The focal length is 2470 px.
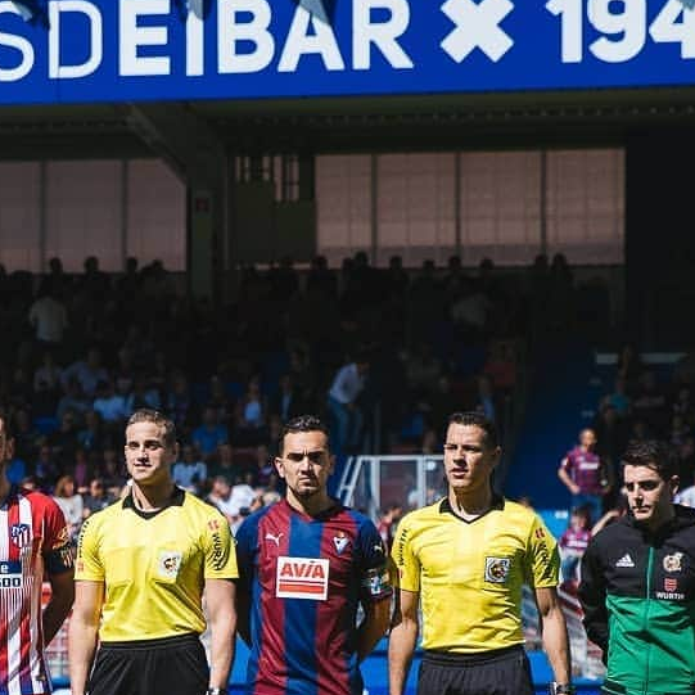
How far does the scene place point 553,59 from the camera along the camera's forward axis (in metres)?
29.7

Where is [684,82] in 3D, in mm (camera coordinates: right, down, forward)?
(3994, -3142, 29527)

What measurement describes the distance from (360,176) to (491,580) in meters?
27.5

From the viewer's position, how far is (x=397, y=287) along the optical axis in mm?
34502

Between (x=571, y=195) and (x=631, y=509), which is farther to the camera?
(x=571, y=195)

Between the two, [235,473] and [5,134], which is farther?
[5,134]

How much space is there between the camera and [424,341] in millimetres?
33318

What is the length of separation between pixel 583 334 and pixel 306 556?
25.0m

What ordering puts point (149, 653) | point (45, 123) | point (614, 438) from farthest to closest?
point (45, 123)
point (614, 438)
point (149, 653)

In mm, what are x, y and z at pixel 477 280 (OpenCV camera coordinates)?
(1805, -930, 34483)

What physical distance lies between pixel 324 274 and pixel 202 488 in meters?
7.17

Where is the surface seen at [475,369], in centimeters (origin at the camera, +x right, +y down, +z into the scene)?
(170, 29, 3284)

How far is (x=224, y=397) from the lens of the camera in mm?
31691

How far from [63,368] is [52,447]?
3197mm

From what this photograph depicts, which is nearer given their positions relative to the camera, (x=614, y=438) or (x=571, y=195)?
(x=614, y=438)

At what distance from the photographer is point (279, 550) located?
9.82 m

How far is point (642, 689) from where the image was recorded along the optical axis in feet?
31.9

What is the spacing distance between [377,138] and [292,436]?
27349 millimetres

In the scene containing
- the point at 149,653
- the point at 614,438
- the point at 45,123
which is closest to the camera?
the point at 149,653

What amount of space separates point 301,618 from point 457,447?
36.1 inches

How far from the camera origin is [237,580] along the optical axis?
32.1ft

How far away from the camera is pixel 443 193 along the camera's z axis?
37.0 meters

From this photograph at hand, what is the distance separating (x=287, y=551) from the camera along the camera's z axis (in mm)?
9793
